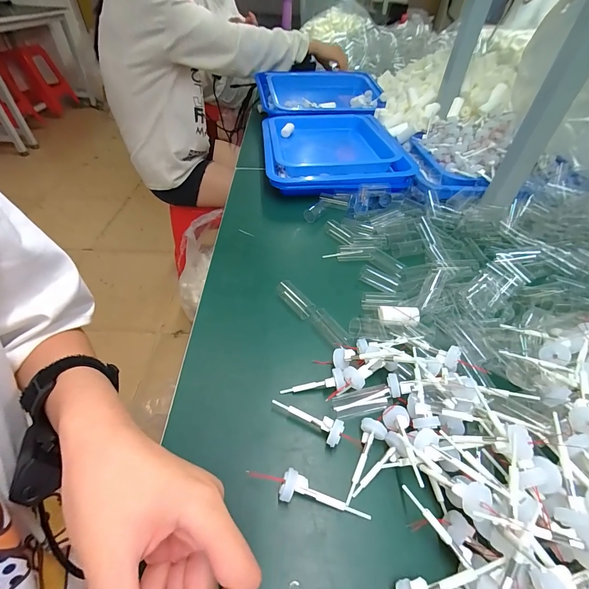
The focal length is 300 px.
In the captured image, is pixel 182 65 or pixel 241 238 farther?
pixel 182 65

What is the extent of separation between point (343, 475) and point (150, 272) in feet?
4.625

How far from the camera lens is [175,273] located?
4.499ft

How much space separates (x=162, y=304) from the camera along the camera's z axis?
1299 millimetres

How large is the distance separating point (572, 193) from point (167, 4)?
881mm

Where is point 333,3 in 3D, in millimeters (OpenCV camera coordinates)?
(211, -1563, 1624)

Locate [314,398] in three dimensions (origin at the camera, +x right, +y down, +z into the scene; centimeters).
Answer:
(1.8, 9.6, 27.9)

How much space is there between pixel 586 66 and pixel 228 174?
0.966m

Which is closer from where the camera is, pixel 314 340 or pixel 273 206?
pixel 314 340

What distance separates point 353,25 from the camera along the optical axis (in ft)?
5.788

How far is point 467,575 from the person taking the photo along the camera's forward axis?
0.173 metres

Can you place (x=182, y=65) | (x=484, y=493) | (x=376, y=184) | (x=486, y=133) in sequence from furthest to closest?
(x=182, y=65)
(x=486, y=133)
(x=376, y=184)
(x=484, y=493)

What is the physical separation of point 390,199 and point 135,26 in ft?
2.536

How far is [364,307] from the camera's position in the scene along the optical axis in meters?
0.353

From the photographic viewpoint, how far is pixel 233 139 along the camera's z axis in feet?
3.952

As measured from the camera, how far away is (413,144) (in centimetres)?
65.1

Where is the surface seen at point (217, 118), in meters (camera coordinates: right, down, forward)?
(-0.394, -0.900, 1.546)

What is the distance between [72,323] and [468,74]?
89.0 centimetres

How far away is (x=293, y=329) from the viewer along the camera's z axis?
0.332 meters

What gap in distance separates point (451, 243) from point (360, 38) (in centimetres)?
135.0

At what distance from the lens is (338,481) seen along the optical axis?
0.231 m

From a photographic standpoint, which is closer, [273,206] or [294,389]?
[294,389]

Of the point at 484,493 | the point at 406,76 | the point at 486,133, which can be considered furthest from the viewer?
the point at 406,76
